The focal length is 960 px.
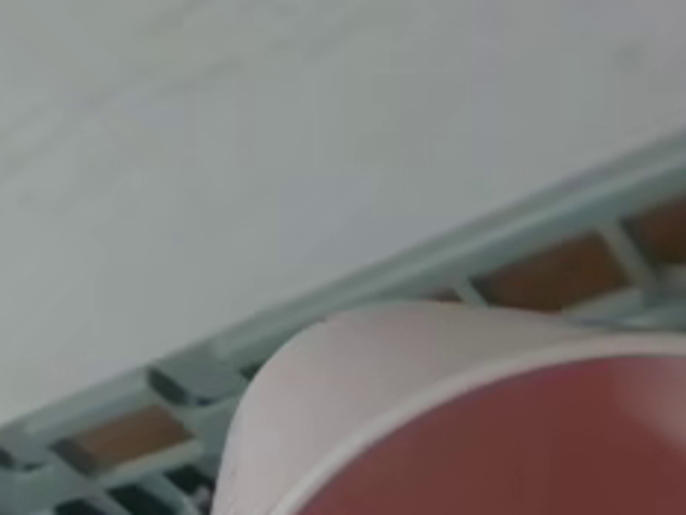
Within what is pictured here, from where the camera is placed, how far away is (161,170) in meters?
0.417

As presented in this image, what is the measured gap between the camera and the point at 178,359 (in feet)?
0.984

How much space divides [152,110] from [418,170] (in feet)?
0.368

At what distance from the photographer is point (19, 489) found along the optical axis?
1.187ft

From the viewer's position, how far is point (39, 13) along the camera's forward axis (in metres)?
0.372

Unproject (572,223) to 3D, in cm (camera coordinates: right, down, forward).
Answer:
(5.4, -0.8, 24.5)

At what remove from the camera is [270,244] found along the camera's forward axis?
441 mm

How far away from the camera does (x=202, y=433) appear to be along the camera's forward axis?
1.032ft

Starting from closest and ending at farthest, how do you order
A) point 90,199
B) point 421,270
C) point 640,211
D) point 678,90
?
point 640,211 → point 421,270 → point 678,90 → point 90,199

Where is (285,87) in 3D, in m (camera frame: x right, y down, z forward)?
(-0.024, -0.067, 0.385)

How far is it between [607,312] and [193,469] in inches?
6.19

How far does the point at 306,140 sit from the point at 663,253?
0.186m

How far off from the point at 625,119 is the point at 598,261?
0.146m

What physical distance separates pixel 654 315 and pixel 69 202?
0.275 meters

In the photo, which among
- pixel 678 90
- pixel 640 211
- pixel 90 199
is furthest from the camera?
pixel 90 199

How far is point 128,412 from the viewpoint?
318mm

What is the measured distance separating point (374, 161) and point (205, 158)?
0.071m

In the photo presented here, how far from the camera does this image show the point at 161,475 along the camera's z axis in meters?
0.340

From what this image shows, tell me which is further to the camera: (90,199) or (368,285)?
(90,199)

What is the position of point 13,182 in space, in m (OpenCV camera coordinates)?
(-0.153, -0.035, 0.430)

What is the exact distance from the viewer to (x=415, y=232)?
0.427 meters

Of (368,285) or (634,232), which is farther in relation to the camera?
(368,285)
